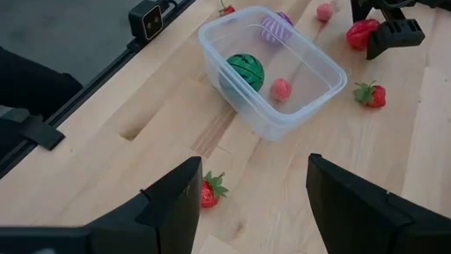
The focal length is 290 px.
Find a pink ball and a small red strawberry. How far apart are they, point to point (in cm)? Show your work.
Pink ball: at (280, 91), depth ~ 39.5 cm
Small red strawberry: at (368, 93), depth ~ 41.4 cm
Difference in the image plane ~ 13.2 cm
Depth difference = 41.4 - 39.5 = 1.9 cm
Straight-line distance = sqrt(difference in the image plane**2 + depth difference**2) = sqrt(13.2**2 + 1.9**2) = 13.3 cm
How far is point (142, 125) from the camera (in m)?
0.366
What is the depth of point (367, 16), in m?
0.521
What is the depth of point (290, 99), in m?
0.413
